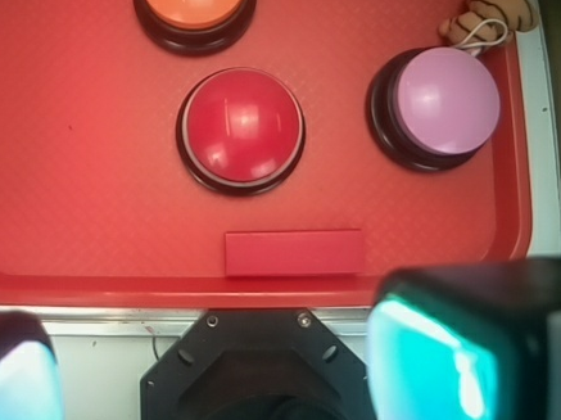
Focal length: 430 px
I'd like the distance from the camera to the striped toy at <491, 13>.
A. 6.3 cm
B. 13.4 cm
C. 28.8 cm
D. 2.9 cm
C. 28.8 cm
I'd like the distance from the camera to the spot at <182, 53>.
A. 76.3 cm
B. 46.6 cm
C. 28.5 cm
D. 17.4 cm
C. 28.5 cm
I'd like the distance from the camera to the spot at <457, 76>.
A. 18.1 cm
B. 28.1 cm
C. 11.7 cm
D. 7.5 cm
B. 28.1 cm
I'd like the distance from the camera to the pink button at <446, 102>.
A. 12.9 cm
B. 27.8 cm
B. 27.8 cm
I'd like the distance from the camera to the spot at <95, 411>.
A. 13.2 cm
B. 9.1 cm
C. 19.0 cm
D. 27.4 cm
D. 27.4 cm
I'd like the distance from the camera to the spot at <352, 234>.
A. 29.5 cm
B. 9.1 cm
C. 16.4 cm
A. 29.5 cm
